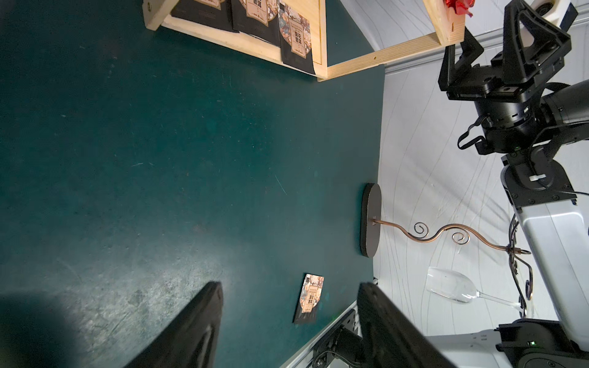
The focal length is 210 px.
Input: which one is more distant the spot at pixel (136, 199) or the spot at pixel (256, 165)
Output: That's the spot at pixel (256, 165).
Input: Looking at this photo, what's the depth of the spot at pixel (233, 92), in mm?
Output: The depth is 278mm.
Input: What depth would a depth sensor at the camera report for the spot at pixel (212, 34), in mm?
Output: It's 230mm away.
